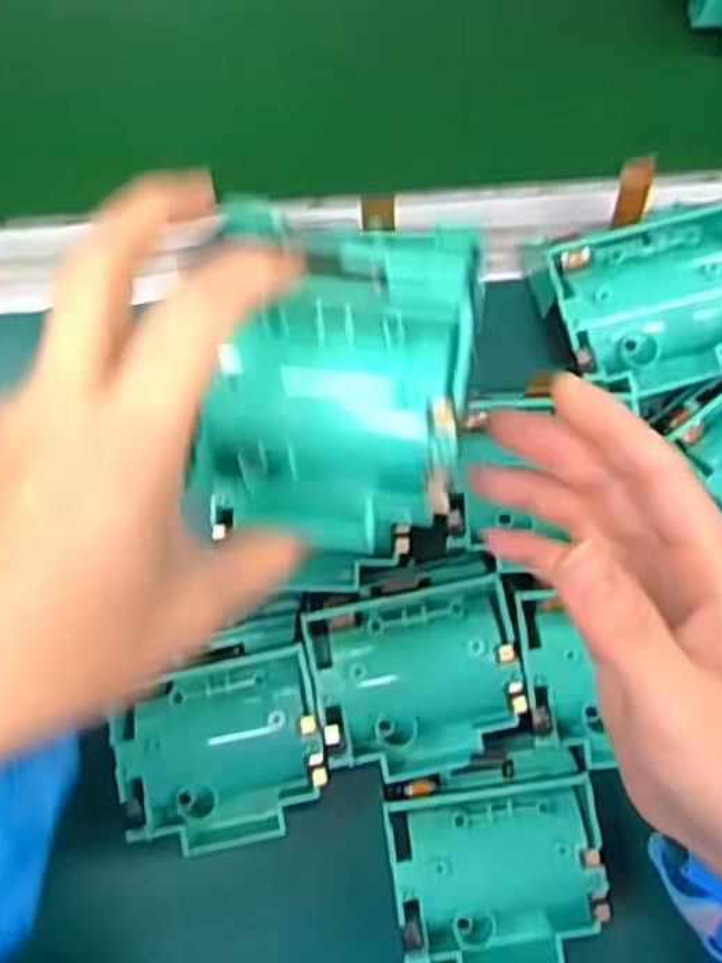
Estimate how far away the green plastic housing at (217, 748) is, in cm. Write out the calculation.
Endpoints: (114, 776), (320, 732)
Physical size: about 7.7 cm
Apparent size = sqrt((320 - 114)^2 + (776 - 732)^2) = 211 px
Focal length: about 910 px
Distance = focal length * physical size / apparent size = 910 * 7.7 / 211 = 33.2 cm
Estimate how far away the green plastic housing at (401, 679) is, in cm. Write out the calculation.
Endpoints: (317, 707), (522, 665)
Physical size: about 7.7 cm
Apparent size = sqrt((522 - 317)^2 + (707 - 665)^2) = 209 px
Distance = focal length * physical size / apparent size = 910 * 7.7 / 209 = 33.5 cm
